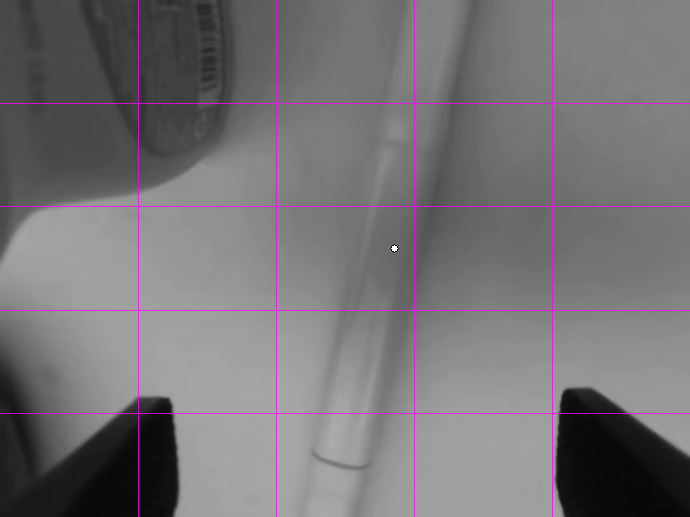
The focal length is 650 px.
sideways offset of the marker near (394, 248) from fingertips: right 0.008m
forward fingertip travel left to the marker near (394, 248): 0.055m
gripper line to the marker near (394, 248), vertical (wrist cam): up 0.015m
